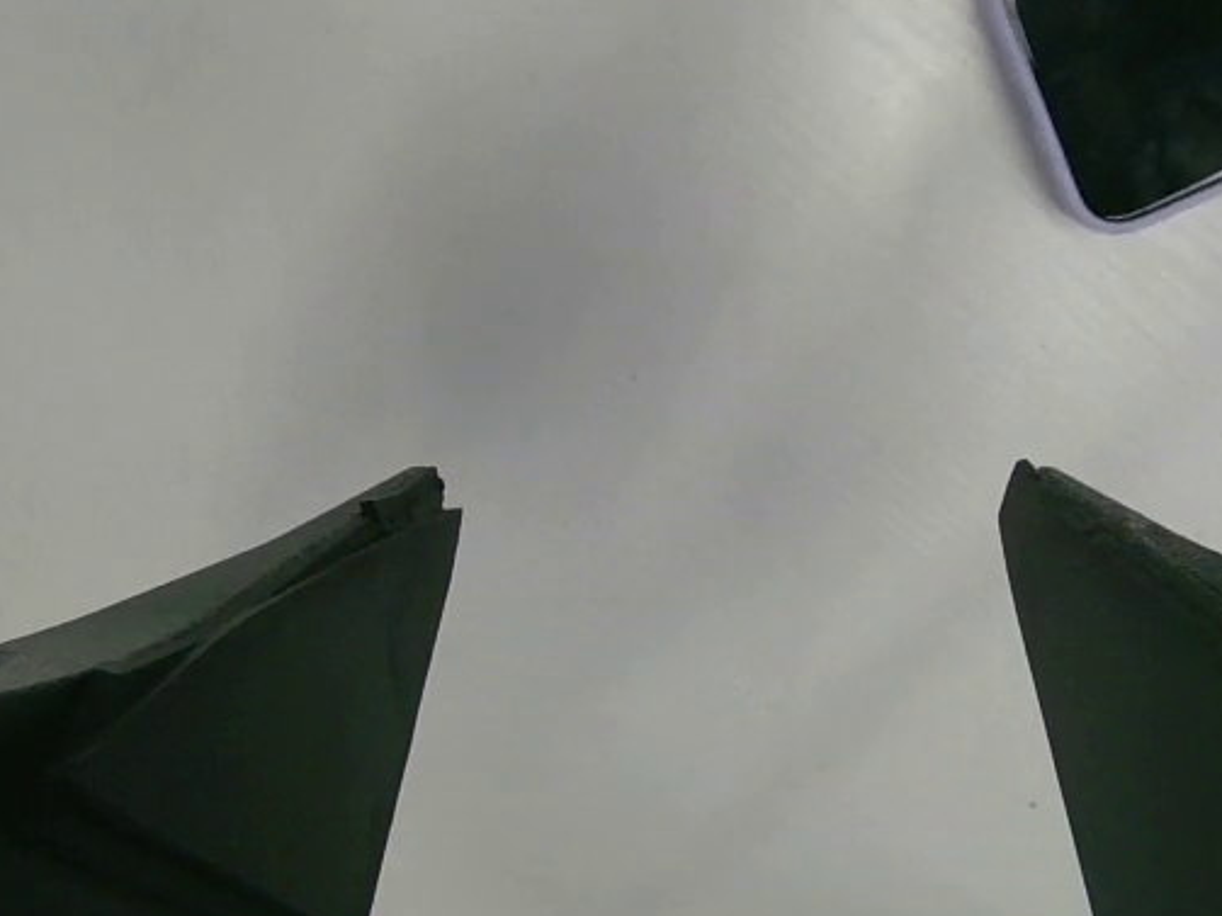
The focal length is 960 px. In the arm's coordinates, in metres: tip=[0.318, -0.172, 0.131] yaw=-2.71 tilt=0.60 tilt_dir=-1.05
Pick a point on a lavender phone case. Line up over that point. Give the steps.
Lavender phone case: pixel (994, 1)
Going straight down, the gripper lands at: (768, 330)
Gap right in the image ≈ 0.053 m
Gap up in the image ≈ 0.081 m
Image right, in the arm's axes = (cos(yaw), sin(yaw)) = (cos(-2.71), sin(-2.71)) = (-0.908, -0.418)
Image up, in the arm's axes = (-sin(yaw), cos(yaw)) = (0.418, -0.908)
Move = gap right × image right + gap up × image up = 0.053 × (-0.908, -0.418) + 0.081 × (0.418, -0.908) = (-0.014, -0.096) m
New position = tip + move = (0.318, -0.172) + (-0.014, -0.096) = (0.304, -0.268) m
Length of the move = √((-0.014)² + (-0.096)²) = 0.097 m
Lined up before moving (within 0.02 m)? 0.097 ≥ 0.02, so no
